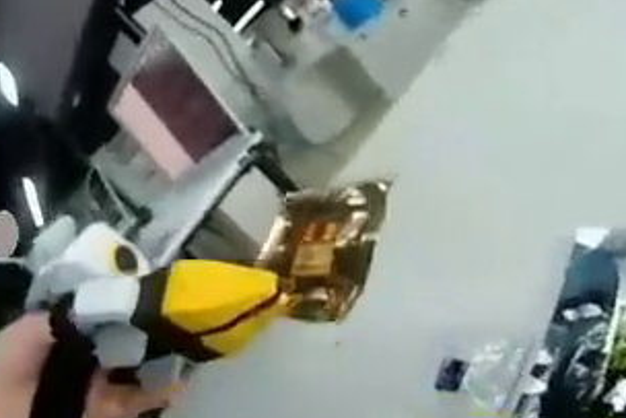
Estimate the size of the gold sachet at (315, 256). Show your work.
Physical size ≈ 5.2 cm
Edge pixels: (299, 317), (334, 190)
Apparent size = √((334 − 299)² + (317 − 190)²) = 132 px
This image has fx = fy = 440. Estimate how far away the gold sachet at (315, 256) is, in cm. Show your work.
Depth = focal length × physical size ÷ apparent size = 440 × 5.2 ÷ 132 = 17.3 cm
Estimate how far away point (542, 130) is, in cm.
38.0
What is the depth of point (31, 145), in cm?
325.5
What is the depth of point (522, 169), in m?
0.361
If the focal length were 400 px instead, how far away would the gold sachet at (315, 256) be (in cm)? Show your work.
Depth = focal length × physical size ÷ apparent size = 400 × 5.2 ÷ 132 = 15.8 cm
